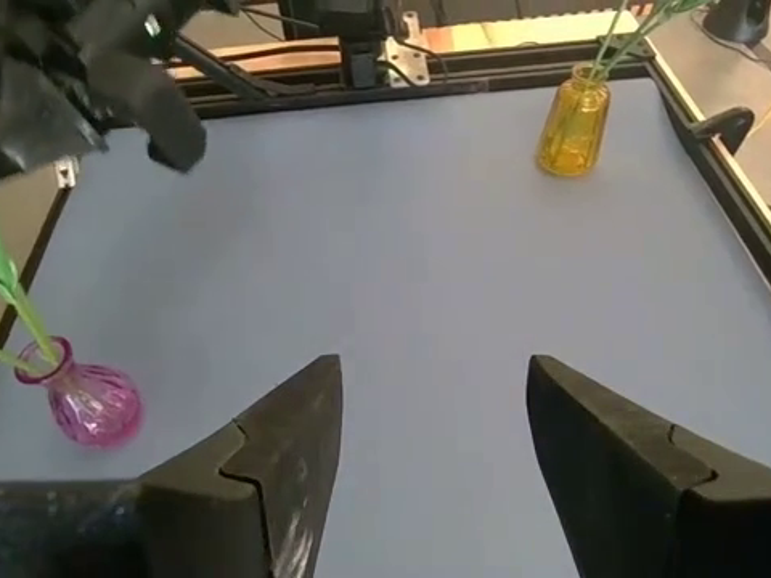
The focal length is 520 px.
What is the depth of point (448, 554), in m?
0.367
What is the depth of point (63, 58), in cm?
26.6
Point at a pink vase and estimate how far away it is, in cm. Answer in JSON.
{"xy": [93, 392], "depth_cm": 38.2}
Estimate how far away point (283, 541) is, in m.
0.068
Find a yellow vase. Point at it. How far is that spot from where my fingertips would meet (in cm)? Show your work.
Where the fingertips would meet: at (437, 381), depth ≈ 10.9 cm
Yellow vase: at (575, 122), depth ≈ 53.8 cm
Forward = object depth - fingertip depth = 53.8 - 10.9 = 42.9 cm
Right of the fingertips ≈ 18.5 cm
Down from the fingertips ≈ -19.5 cm
Distance = √(forward² + right² + down²) = √(42.9² + 18.5² + (-19.5)²) = 50.6 cm
